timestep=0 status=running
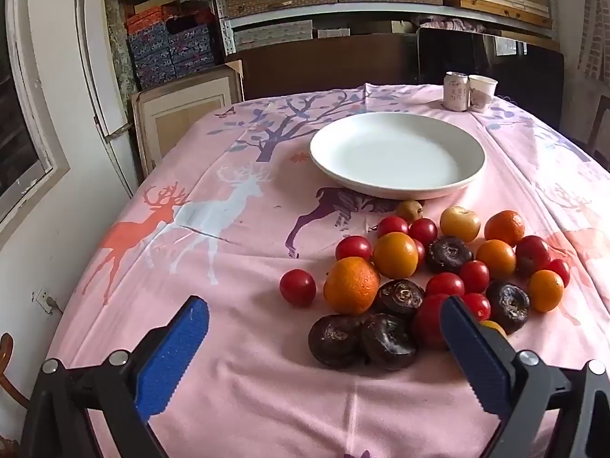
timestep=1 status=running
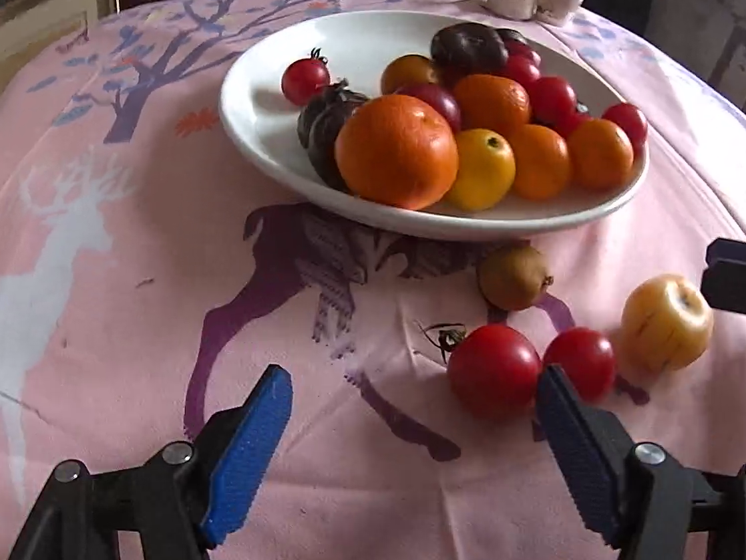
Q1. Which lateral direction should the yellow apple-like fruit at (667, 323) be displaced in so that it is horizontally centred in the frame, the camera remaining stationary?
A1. left

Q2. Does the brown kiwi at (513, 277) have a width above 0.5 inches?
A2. yes

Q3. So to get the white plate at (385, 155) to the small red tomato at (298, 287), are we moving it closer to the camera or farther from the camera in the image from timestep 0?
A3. closer

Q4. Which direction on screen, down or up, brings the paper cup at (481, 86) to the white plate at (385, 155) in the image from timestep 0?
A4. down

